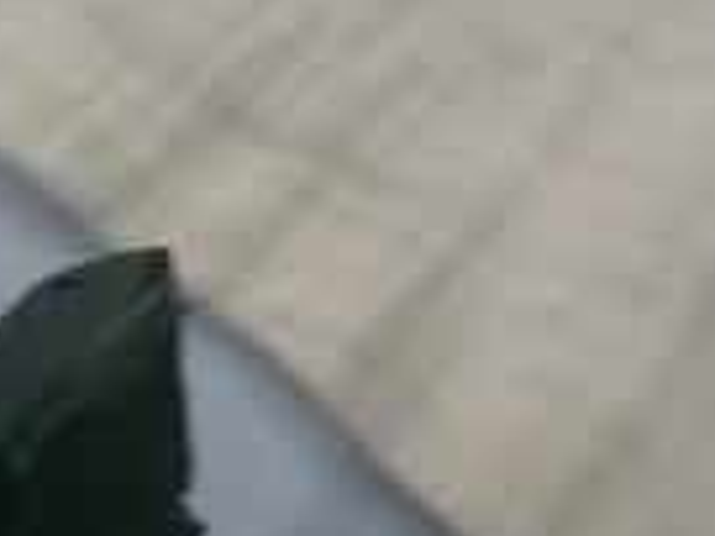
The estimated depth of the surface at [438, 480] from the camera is 136 mm.
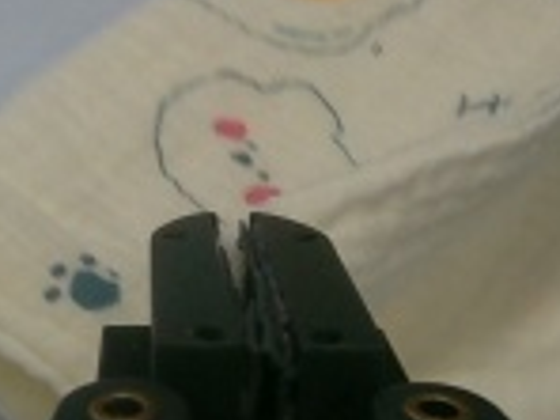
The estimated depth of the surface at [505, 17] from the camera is 256 mm.
